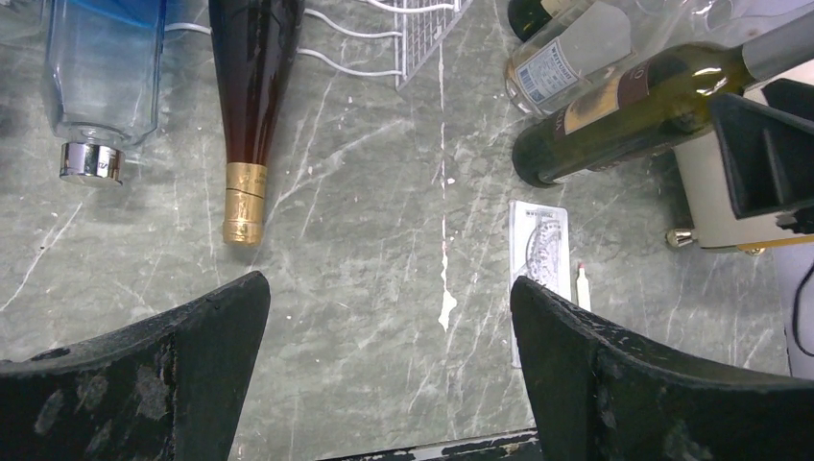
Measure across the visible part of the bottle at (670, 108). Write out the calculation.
Real size ≈ 6.9 cm
Endpoints: (651, 58), (683, 142)
Size in the image = √((683 − 651)² + (142 − 58)²) = 90 px
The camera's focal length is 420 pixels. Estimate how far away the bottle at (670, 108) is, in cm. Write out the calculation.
Depth = focal length × real size / size in the image = 420 × 6.9 / 90 = 32.2 cm
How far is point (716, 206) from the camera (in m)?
0.477
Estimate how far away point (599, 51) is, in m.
0.423
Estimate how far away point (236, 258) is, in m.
0.339
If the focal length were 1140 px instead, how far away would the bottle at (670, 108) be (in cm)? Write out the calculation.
Depth = focal length × real size / size in the image = 1140 × 6.9 / 90 = 87.4 cm
